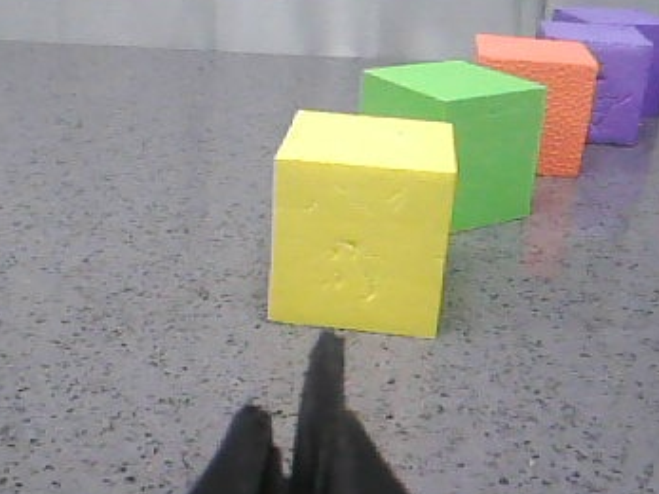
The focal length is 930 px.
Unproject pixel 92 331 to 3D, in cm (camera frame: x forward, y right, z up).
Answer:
(31.8, -8.2, -2.9)

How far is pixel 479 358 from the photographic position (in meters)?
0.319

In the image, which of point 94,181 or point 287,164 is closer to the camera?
point 287,164

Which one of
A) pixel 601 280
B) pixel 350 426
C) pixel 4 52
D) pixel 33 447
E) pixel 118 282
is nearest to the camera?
pixel 350 426

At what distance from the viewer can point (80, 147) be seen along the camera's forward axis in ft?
1.659

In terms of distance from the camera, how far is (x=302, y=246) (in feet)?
1.046

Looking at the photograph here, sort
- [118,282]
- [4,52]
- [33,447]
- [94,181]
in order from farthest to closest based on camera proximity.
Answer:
[4,52], [94,181], [118,282], [33,447]

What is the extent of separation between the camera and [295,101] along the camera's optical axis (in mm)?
621

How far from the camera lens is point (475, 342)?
0.328 meters

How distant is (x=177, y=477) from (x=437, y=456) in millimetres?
74

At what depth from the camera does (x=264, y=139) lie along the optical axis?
1.760 ft

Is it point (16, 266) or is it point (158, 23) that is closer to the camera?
point (16, 266)

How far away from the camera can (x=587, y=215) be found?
0.451m

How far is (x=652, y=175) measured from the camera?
51.2cm

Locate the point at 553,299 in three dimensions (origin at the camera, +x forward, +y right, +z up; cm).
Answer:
(36.4, 8.7, -2.0)

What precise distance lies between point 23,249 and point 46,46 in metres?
0.398

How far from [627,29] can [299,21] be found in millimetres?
273

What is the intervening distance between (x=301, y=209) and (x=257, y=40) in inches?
18.46

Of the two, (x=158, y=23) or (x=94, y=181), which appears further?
(x=158, y=23)

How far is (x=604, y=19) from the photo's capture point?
23.83 inches

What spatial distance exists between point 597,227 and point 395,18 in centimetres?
36.5

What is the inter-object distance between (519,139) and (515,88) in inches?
0.91

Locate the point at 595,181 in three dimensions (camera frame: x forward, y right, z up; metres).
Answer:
(0.500, 0.141, 0.035)
